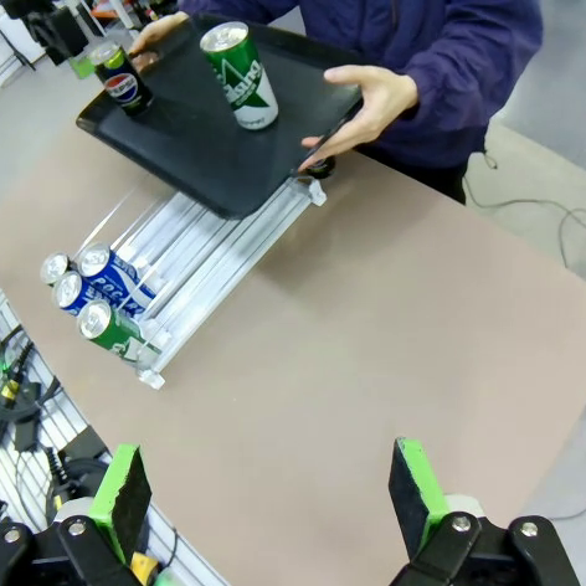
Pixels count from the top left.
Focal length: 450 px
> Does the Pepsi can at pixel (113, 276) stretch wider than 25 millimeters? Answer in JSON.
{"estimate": true}
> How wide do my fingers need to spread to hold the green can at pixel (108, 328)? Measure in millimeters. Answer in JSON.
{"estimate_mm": 51}
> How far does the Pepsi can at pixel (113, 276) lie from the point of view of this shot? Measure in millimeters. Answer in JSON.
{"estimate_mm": 579}
